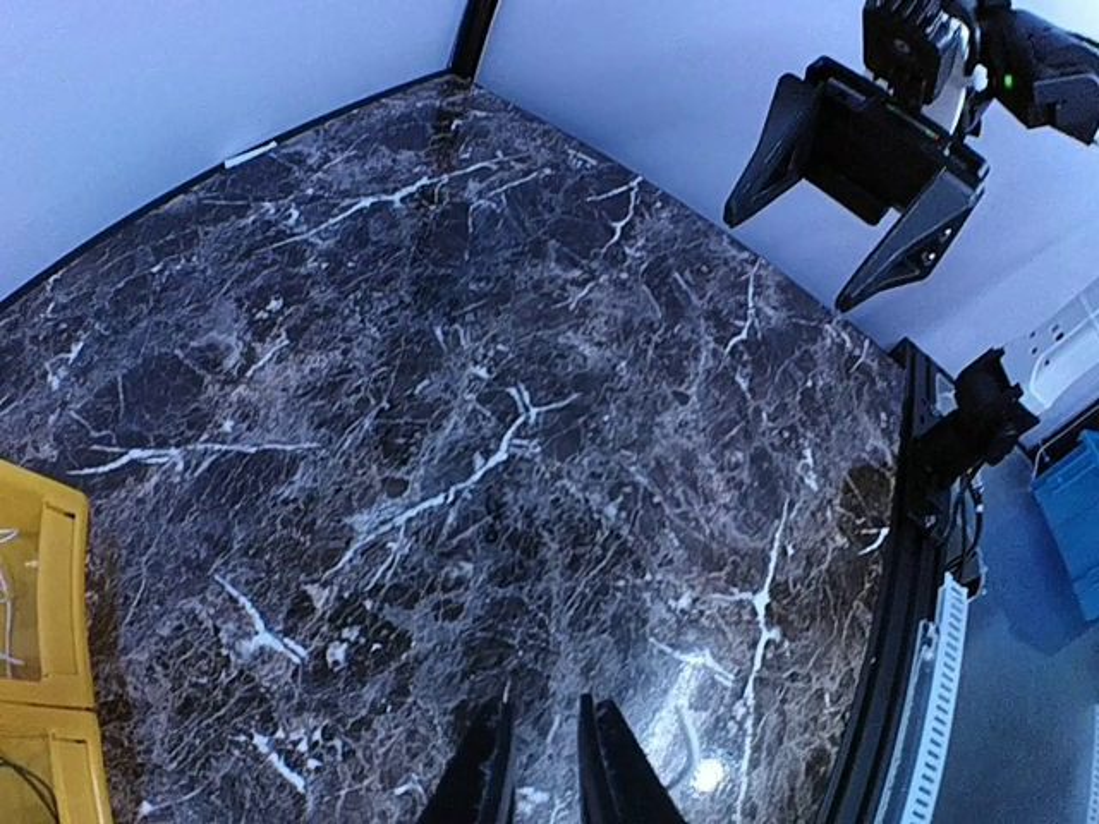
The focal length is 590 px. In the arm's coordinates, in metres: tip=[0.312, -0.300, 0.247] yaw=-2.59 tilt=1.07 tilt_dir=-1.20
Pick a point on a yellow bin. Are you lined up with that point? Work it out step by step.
Yellow bin: pixel (43, 514)
Spot straight below the gripper: (412, 761)
Gap right in the image ≈ -0.218 m
Gap up in the image ≈ 0.086 m
Image right, in the arm's axes = (cos(yaw), sin(yaw)) = (cos(-2.59), sin(-2.59)) = (-0.852, -0.524)
Image up, in the arm's axes = (-sin(yaw), cos(yaw)) = (0.524, -0.852)
Move = gap right · image right + gap up · image up = -0.218 · (-0.852, -0.524) + 0.086 · (0.524, -0.852) = (0.231, 0.041) m
Goal = tip + move = (0.312, -0.300) + (0.231, 0.041) = (0.543, -0.259) m
Distance to move = √(0.231² + 0.041²) = 0.235 m
Lined up (within 0.02 m)? 0.235 ≥ 0.02, so no
